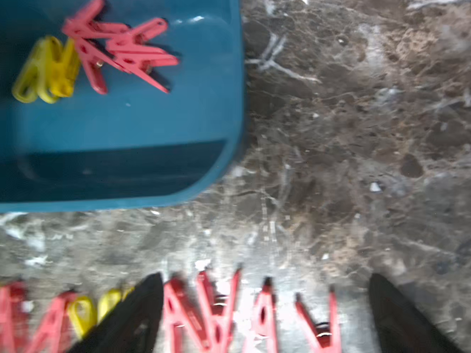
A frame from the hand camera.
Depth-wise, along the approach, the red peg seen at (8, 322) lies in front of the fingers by 5 cm.
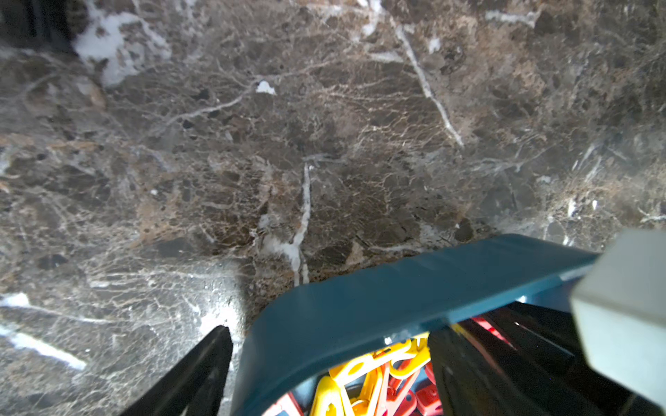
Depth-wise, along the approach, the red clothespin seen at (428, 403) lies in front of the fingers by 3 cm.
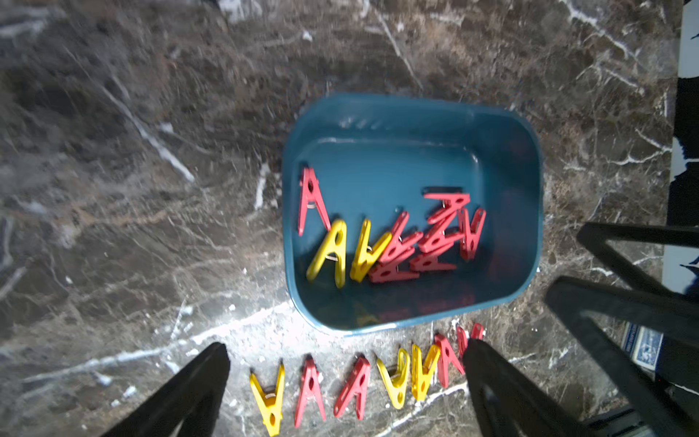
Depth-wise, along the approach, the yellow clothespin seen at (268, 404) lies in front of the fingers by 6 cm.
